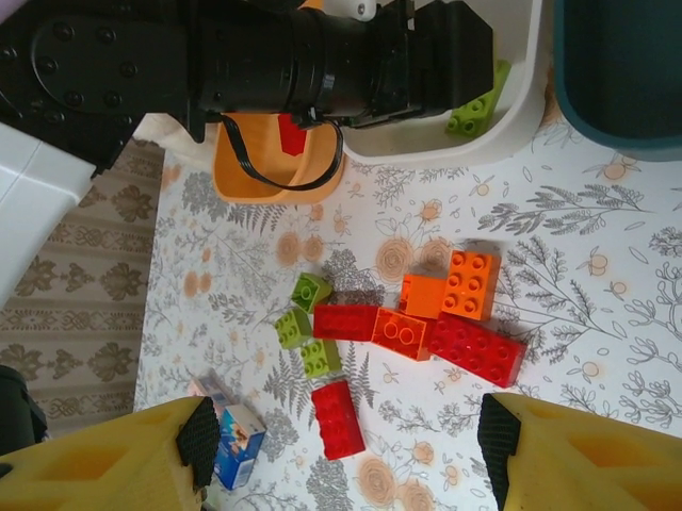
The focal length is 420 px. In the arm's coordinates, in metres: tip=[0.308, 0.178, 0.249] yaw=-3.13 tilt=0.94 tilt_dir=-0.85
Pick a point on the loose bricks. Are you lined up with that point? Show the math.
Loose bricks: pixel (402, 332)
Going straight down, the gripper lands at: (591, 367)
Gap right in the image ≈ -0.129 m
Gap up in the image ≈ 0.026 m
Image right, in the arm's axes = (cos(yaw), sin(yaw)) = (cos(-3.13), sin(-3.13)) = (-1.000, -0.012)
Image up, in the arm's axes = (-sin(yaw), cos(yaw)) = (0.012, -1.000)
Move = gap right · image right + gap up · image up = -0.129 · (-1.000, -0.012) + 0.026 · (0.012, -1.000) = (0.129, -0.024) m
Goal = tip + move = (0.308, 0.178) + (0.129, -0.024) = (0.437, 0.154) m
Length of the move = √(0.129² + (-0.024)²) = 0.131 m
Lined up (within 0.02 m)? 0.131 ≥ 0.02, so no
